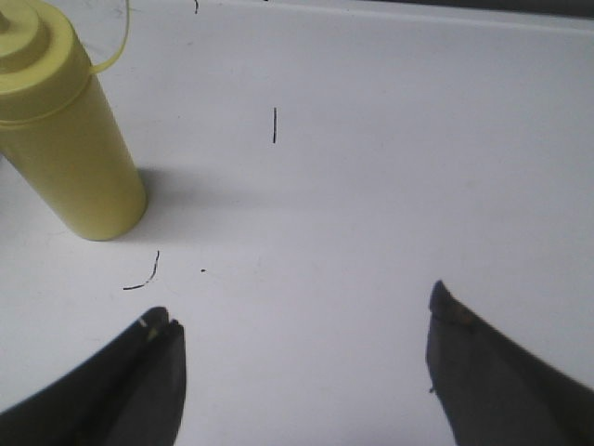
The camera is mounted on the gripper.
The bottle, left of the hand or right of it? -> left
